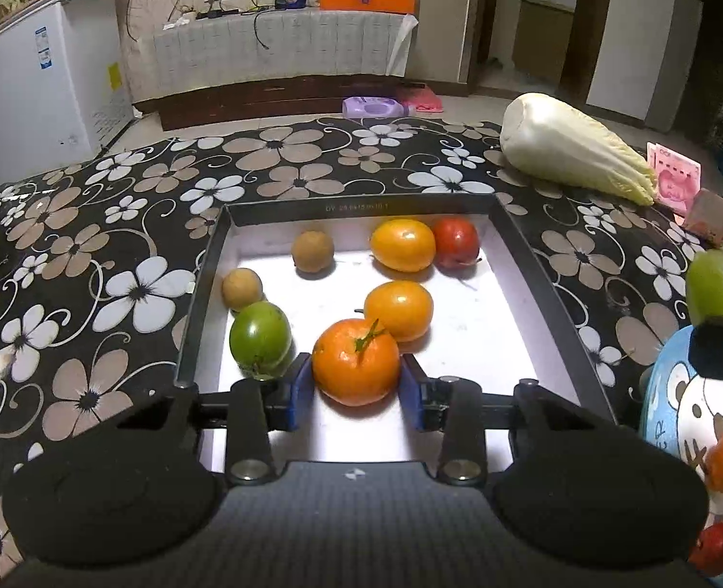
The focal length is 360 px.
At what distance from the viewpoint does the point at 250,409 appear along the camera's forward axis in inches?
3.44

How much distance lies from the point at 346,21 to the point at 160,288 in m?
1.499

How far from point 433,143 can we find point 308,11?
1.332 meters

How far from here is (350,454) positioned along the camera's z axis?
0.150 metres

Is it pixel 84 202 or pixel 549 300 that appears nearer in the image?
pixel 549 300

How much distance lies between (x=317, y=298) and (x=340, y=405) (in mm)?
69

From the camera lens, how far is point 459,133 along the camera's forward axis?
1.282 ft

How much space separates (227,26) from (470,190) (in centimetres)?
146.0

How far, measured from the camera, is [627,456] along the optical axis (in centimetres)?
5.3

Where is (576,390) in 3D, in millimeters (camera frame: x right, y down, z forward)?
(100, 46, 143)

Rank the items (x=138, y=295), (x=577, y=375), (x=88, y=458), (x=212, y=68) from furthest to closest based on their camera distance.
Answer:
(x=212, y=68) > (x=138, y=295) > (x=577, y=375) > (x=88, y=458)

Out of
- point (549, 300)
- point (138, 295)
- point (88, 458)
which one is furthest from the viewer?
point (138, 295)

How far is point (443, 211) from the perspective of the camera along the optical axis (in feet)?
0.725

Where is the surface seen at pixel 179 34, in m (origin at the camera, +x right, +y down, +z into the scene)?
(-0.774, -1.094, 1.086)

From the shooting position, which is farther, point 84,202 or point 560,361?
point 84,202

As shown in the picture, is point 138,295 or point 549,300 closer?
point 549,300

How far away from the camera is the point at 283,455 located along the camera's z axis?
14.8 cm

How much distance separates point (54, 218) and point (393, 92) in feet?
5.167

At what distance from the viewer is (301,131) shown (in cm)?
36.9

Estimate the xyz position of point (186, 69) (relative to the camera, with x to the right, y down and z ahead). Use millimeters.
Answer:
(-778, -985, 1227)

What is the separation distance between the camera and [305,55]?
129.0 cm

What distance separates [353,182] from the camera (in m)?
0.302

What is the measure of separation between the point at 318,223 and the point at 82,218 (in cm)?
24.4
